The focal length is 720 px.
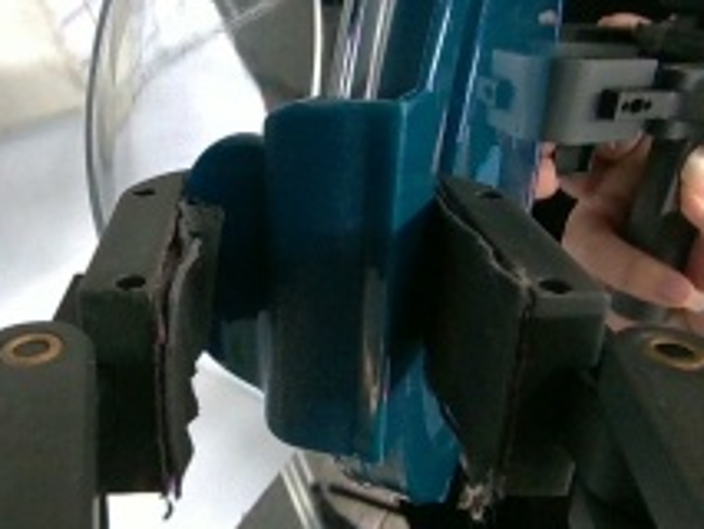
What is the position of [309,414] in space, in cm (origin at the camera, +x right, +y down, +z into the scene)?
(-0.7, 2.1, 10.3)

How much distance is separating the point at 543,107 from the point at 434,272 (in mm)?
121

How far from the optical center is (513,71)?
197mm

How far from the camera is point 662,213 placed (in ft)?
0.950

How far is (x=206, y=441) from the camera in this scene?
16.20 inches

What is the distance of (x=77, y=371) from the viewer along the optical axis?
0.064 meters

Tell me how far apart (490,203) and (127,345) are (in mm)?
52

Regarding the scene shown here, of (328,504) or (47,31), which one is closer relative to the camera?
(47,31)

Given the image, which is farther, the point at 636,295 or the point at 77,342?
the point at 636,295

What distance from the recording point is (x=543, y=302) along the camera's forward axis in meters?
0.076

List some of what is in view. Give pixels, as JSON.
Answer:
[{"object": "glass bowl", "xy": [206, 28]}]

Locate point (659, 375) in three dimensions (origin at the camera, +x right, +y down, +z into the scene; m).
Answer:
(0.027, 0.010, 0.070)

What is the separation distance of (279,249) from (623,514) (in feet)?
0.159

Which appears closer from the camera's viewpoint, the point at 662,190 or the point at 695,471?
the point at 695,471

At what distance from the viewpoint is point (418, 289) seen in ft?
0.337

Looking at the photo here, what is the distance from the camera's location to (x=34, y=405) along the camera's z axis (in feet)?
0.194

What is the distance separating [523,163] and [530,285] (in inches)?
5.77

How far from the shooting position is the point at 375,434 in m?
0.103
